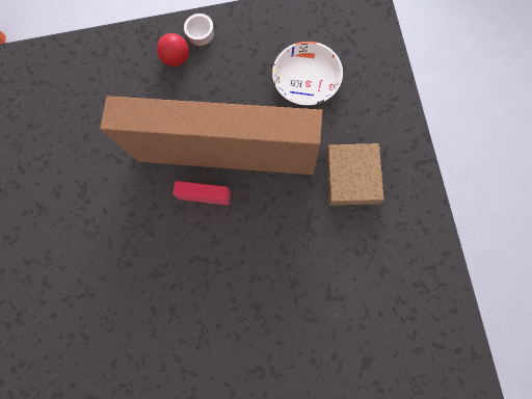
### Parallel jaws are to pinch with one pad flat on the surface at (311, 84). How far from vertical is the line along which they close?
0°

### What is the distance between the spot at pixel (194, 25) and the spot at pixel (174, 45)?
6.4 centimeters

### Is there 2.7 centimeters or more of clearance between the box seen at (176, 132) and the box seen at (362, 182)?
no

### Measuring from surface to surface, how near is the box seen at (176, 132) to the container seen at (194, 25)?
12.9 centimeters

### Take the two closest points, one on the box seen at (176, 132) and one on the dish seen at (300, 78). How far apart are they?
4.8 centimeters

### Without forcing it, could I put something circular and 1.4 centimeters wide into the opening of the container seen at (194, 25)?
yes

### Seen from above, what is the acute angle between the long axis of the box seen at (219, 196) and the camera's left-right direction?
7°

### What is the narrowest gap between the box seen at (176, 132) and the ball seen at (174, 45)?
9.0 centimeters

